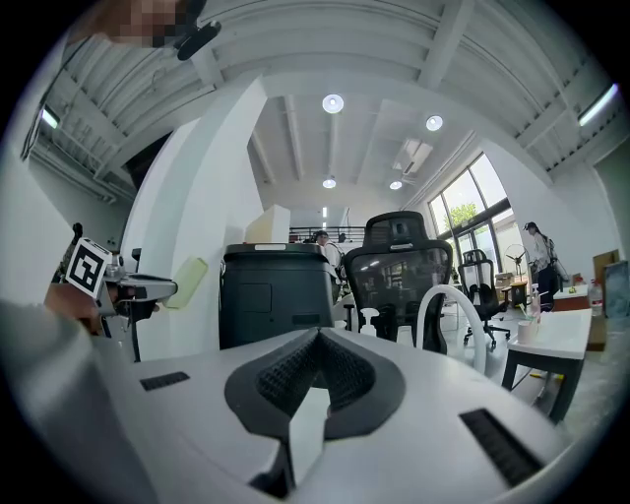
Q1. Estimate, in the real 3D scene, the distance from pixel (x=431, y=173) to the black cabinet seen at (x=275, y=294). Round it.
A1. Around 654 cm, point to point.

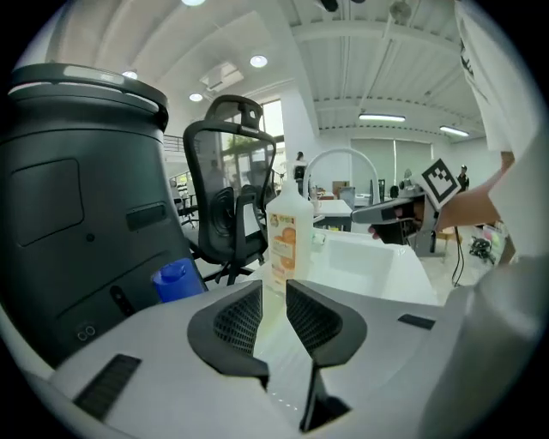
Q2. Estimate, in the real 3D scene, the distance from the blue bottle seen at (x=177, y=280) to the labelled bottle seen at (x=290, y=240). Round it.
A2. Around 21 cm, point to point.

